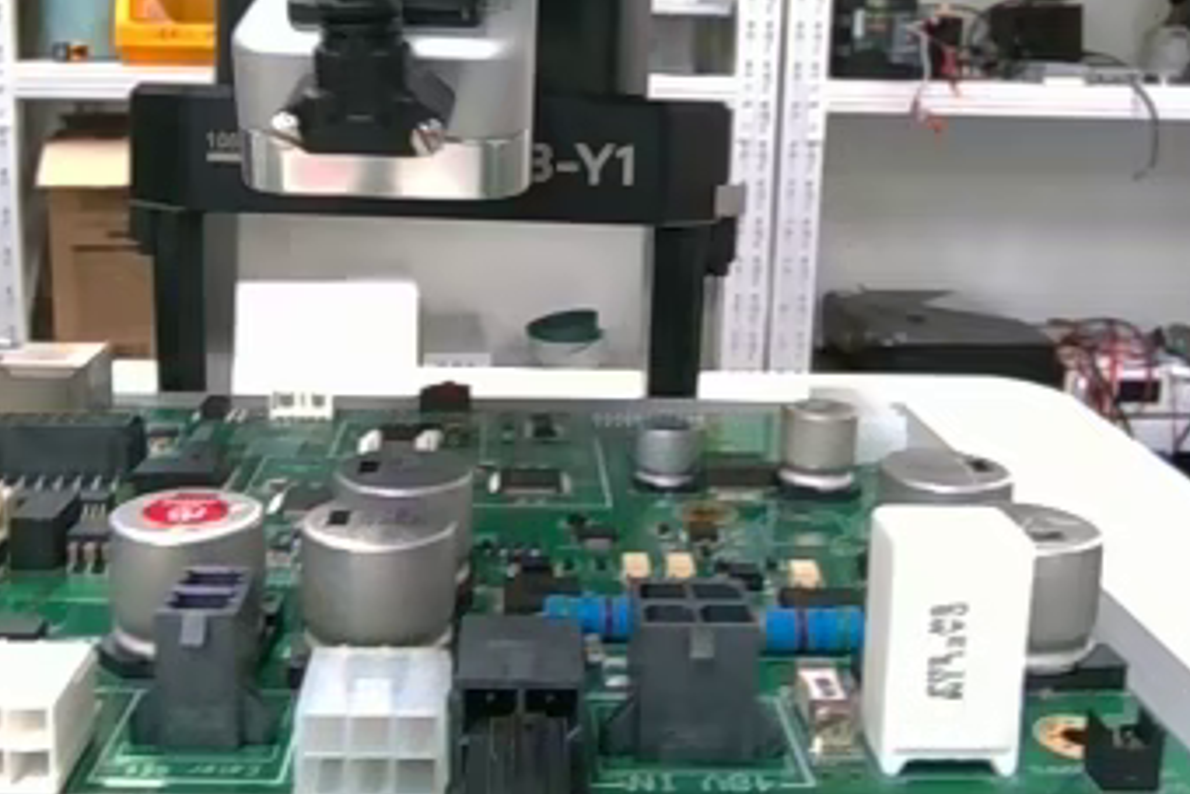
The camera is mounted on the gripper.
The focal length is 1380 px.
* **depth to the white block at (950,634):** 15 centimeters.
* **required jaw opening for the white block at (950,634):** 2 centimeters.
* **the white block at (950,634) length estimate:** 3 centimeters.
